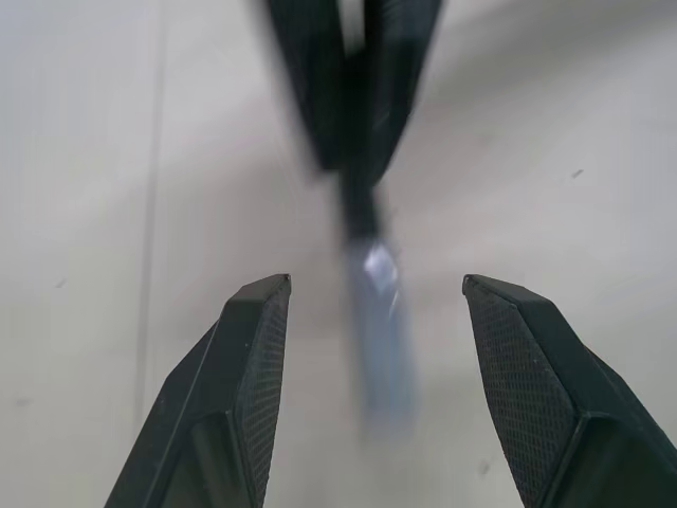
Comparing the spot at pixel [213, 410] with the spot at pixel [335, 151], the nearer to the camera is the spot at pixel [213, 410].
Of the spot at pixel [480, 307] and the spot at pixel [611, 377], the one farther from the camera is the spot at pixel [480, 307].
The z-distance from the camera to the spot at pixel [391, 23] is 71 millimetres.
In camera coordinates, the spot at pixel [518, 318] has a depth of 73 millimetres.
